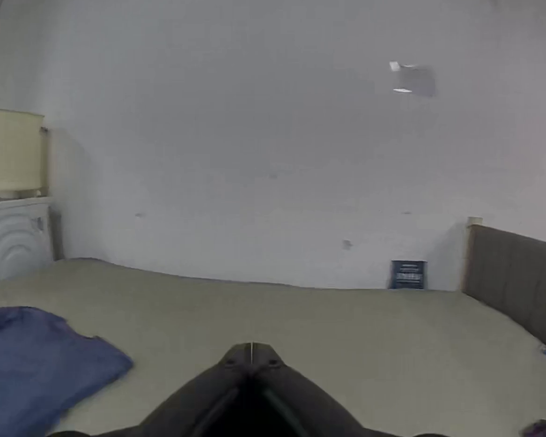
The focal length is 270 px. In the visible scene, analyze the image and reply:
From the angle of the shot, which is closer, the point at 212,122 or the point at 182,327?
the point at 182,327

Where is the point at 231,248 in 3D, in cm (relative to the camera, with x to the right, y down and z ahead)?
(-18.7, 13.2, 117.4)

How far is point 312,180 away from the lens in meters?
1.122

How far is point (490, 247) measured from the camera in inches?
33.10

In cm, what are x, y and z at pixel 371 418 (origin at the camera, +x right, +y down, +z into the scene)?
(18.7, 36.2, 37.6)

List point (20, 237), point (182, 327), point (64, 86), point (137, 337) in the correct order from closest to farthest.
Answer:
point (137, 337)
point (182, 327)
point (20, 237)
point (64, 86)

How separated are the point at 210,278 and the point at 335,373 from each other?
0.806 meters

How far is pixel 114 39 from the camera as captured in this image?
43.31 inches

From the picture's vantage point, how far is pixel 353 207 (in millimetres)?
1120

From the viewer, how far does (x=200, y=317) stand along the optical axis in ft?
2.474

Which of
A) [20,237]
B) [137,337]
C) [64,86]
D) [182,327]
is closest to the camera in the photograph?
[137,337]

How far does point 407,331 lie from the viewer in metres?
0.701

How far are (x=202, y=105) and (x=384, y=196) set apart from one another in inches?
35.60

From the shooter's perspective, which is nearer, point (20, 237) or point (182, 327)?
point (182, 327)

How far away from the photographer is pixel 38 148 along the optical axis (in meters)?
1.107

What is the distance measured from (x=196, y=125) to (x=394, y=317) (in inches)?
43.78

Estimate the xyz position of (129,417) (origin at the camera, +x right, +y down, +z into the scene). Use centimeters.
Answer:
(-24.6, 34.5, 33.0)

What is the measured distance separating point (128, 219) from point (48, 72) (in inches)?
47.96

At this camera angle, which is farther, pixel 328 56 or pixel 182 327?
pixel 328 56

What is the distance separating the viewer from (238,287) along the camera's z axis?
3.459 feet

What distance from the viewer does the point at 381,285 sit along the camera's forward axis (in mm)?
1141

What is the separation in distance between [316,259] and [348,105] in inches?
27.25

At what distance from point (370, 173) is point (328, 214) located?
25.8 centimetres
